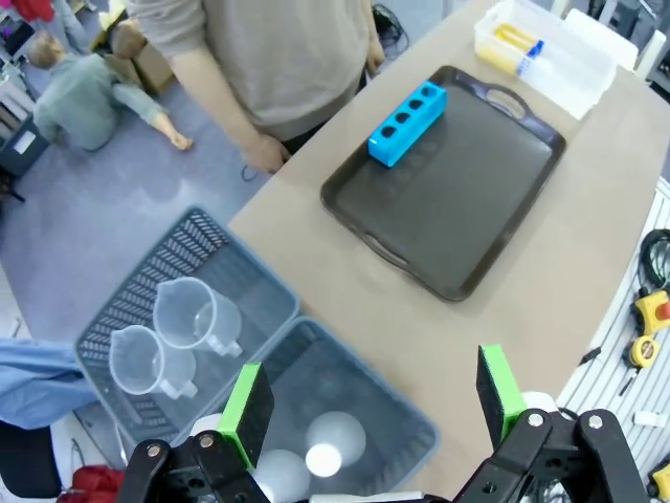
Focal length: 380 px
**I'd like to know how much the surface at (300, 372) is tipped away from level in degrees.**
Around 1 deg.

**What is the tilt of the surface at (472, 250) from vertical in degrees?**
Around 90 deg.

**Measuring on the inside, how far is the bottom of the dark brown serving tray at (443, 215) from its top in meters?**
Around 0.024 metres.

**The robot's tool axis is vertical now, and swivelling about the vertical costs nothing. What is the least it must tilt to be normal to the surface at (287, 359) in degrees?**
Around 85 deg.

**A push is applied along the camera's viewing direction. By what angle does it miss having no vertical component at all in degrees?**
Around 71 deg.

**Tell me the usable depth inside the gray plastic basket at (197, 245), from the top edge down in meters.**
Around 0.115 metres.

